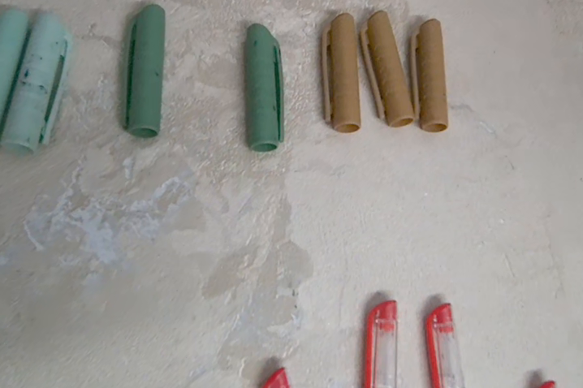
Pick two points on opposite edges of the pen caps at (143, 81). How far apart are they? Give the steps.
Real span ≈ 5.9 cm
Endpoints: (141, 137), (147, 5)
Span in the image = √((147 - 141)² + (137 - 5)²) = 132 px
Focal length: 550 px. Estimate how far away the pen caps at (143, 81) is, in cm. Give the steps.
Depth = focal length × real span / span in the image = 550 × 5.9 / 132 = 24.6 cm
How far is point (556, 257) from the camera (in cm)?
28.3
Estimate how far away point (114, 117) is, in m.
0.243
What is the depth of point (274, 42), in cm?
26.6
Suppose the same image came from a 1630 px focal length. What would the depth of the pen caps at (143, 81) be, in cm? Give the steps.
Depth = focal length × real span / span in the image = 1630 × 5.9 / 132 = 72.9 cm
